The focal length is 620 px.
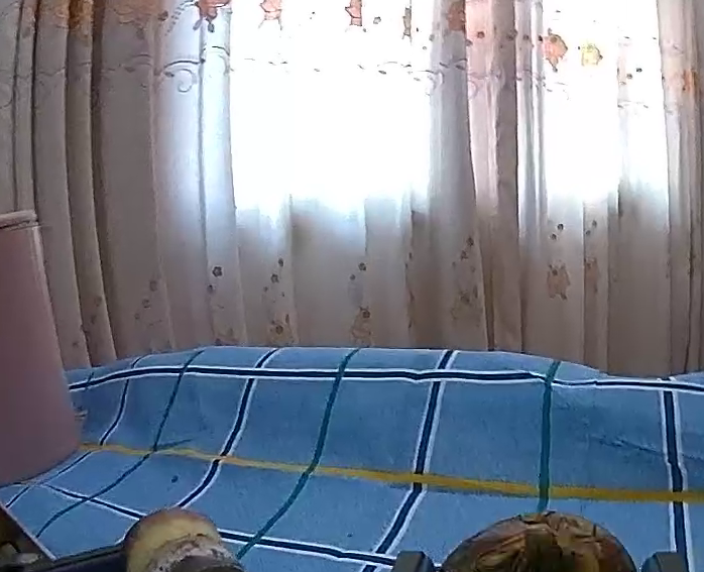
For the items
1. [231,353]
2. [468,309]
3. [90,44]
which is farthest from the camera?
[468,309]

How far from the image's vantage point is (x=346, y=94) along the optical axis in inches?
53.16

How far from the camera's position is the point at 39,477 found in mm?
469

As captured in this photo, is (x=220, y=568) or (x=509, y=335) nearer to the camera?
(x=220, y=568)

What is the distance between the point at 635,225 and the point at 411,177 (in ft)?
3.042

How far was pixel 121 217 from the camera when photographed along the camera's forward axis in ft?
3.671

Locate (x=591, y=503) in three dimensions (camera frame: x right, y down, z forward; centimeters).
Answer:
(13.1, 12.0, 30.9)

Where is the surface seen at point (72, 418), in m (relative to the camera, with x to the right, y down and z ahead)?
(-0.268, 0.105, 0.529)

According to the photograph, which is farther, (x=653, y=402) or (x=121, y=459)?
(x=121, y=459)

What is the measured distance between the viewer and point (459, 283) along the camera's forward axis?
1475 mm

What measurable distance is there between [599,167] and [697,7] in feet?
3.023

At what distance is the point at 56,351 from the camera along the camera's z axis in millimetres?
524

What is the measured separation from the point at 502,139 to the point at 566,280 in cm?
47.3

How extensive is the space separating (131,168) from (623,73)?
5.106 feet

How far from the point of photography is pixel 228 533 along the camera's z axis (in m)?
0.344

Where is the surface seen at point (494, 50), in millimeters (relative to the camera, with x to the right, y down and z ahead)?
(330, -621, 1507)

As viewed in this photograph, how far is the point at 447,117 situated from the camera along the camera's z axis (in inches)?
56.52

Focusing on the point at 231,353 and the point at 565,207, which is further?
the point at 565,207

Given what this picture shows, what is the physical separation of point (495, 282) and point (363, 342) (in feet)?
1.296

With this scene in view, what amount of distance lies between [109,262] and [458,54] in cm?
89.5

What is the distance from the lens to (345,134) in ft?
4.455

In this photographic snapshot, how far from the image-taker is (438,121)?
144.7 centimetres

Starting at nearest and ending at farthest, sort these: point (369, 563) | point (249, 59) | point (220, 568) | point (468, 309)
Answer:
point (220, 568) < point (369, 563) < point (249, 59) < point (468, 309)
